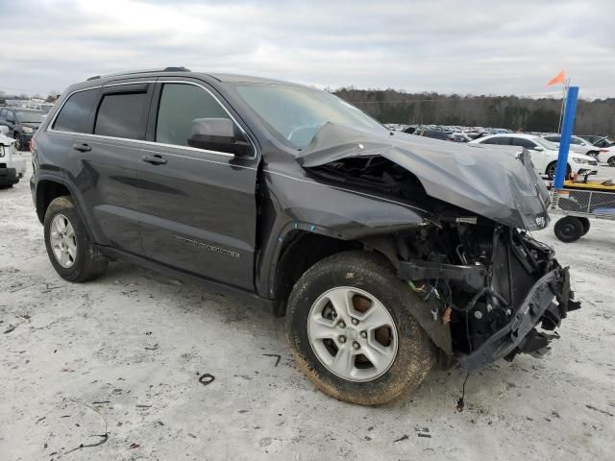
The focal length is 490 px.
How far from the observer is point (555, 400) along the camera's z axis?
2922mm

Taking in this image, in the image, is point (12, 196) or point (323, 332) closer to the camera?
point (323, 332)

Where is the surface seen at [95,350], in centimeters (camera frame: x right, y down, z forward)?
(-146, 82, 335)

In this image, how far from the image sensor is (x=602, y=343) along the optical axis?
369 centimetres

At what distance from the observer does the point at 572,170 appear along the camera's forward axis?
16.8 metres

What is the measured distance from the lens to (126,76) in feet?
13.5

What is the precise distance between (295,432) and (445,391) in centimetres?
100

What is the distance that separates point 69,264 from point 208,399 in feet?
8.15

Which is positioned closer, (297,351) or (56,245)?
(297,351)

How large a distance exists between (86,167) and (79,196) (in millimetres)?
280

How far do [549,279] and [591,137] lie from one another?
137 feet

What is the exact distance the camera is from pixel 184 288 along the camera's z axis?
4539mm

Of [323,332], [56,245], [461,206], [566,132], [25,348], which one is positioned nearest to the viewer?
[461,206]

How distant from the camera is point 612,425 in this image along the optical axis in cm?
269

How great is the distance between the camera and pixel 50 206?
462 cm

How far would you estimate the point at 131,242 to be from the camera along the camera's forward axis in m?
3.92

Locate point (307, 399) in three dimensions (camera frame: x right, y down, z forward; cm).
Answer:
(0, 99, 286)

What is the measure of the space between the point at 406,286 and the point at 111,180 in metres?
2.61

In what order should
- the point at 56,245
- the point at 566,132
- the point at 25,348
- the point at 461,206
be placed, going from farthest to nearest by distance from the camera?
the point at 566,132
the point at 56,245
the point at 25,348
the point at 461,206

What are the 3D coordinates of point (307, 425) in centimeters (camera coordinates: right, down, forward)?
(0, 105, 261)

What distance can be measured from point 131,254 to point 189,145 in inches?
46.8

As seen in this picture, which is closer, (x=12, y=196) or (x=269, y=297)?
(x=269, y=297)

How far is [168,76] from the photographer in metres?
3.68
